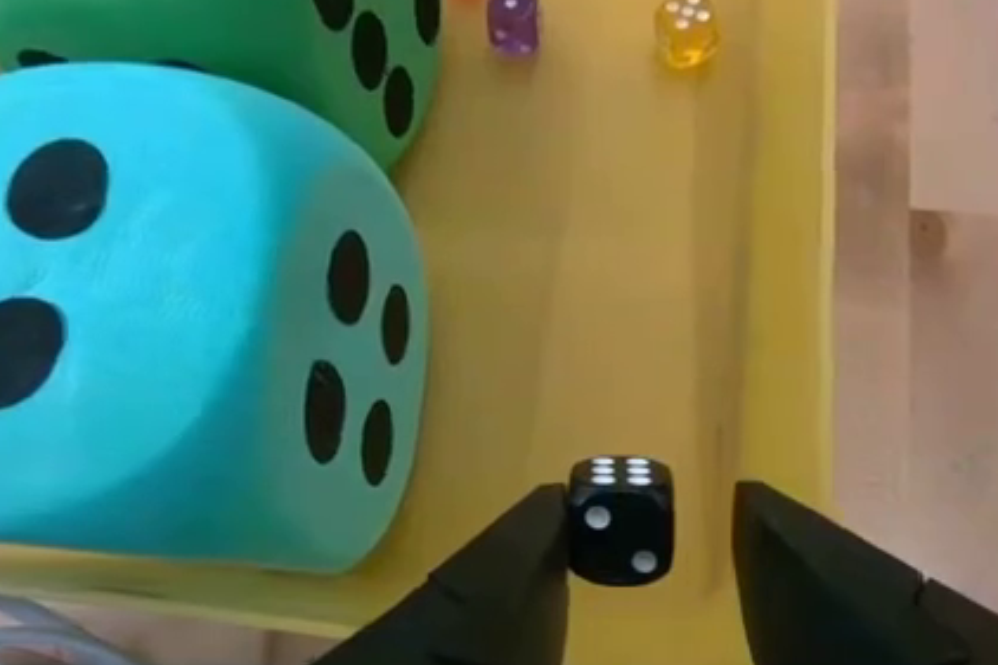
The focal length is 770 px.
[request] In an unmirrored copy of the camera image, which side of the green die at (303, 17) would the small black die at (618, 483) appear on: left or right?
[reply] right
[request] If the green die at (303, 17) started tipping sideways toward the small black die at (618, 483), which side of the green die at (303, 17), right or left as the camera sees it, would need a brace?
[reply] right
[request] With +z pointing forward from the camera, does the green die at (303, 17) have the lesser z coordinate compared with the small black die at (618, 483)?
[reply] no
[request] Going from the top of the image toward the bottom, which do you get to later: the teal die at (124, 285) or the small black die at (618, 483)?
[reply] the small black die
